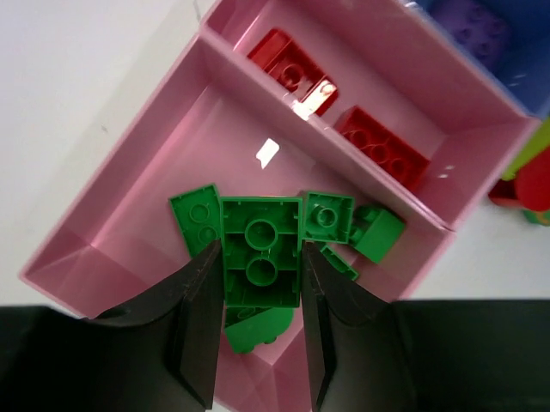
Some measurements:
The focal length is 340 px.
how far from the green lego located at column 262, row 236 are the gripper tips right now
17 mm
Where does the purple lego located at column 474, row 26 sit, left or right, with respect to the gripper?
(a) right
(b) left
a
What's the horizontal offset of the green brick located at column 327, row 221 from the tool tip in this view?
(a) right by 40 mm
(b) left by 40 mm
a
